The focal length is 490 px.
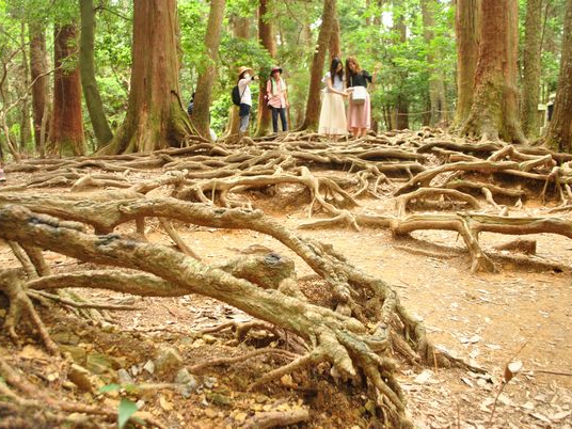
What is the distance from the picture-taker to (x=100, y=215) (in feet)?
8.37

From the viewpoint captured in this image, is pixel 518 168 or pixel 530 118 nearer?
pixel 518 168

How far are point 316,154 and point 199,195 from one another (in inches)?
122

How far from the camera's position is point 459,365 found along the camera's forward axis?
2.84 meters

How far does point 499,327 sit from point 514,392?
75 centimetres

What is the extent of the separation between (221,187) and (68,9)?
17.6ft

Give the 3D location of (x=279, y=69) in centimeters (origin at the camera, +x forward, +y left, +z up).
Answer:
(1214, 17, 356)

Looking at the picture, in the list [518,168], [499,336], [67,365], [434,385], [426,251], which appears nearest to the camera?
[67,365]

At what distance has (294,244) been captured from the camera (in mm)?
2857

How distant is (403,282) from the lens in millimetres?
4118

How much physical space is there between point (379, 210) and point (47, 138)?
8808 millimetres

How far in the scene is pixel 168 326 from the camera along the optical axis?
2629 millimetres

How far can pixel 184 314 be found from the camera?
2.89 meters

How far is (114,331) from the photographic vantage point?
217cm

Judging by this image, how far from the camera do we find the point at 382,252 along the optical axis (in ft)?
15.9

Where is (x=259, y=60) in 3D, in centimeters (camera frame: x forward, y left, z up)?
(1168, 62, 366)

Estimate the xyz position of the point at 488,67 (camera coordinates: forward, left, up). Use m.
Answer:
(9.17, -3.73, 2.71)

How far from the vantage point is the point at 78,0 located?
8.98 m

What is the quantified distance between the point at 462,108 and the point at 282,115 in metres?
4.44

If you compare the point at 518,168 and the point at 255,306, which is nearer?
the point at 255,306

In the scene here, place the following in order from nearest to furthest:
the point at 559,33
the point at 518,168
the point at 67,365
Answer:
the point at 67,365, the point at 518,168, the point at 559,33

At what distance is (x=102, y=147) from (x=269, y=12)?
7.12m

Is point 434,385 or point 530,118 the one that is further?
point 530,118
